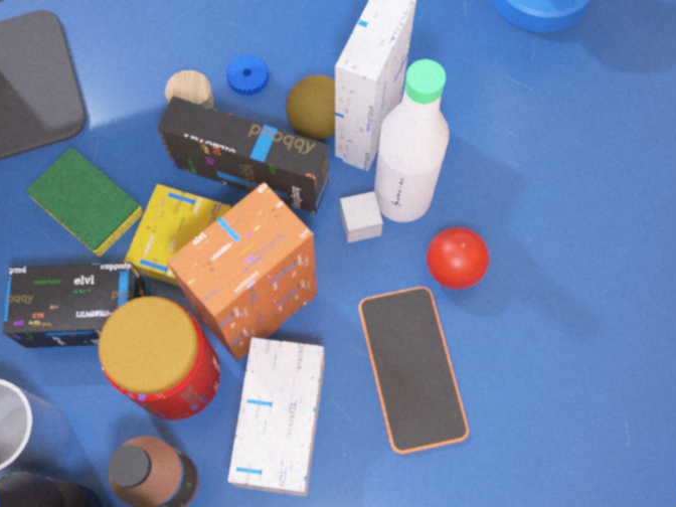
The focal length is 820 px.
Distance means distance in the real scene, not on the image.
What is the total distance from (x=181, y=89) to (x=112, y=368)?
34.1 centimetres

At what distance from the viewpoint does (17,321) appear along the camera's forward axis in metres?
0.750

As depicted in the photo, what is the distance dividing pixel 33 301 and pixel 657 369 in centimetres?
59.7

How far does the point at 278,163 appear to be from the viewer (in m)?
0.775

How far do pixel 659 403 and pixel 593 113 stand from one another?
315mm

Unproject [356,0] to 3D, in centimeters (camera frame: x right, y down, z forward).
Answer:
(2.1, -29.0, 94.2)

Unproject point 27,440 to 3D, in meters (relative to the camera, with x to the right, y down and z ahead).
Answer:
(-0.253, 0.152, 0.664)

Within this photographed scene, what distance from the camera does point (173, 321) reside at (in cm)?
67.1

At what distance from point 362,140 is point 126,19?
1.090ft

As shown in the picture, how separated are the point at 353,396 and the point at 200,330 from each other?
7.11 inches

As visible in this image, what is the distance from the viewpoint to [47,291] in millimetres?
760

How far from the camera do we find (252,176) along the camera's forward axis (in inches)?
32.15

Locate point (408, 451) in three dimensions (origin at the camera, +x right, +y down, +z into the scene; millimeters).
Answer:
(66, 184, 766)

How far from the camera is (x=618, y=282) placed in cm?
83.0

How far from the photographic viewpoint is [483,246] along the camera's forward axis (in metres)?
0.791

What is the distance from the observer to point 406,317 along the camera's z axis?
0.808 m

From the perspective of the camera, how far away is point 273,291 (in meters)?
0.702

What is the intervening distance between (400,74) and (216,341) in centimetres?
32.1
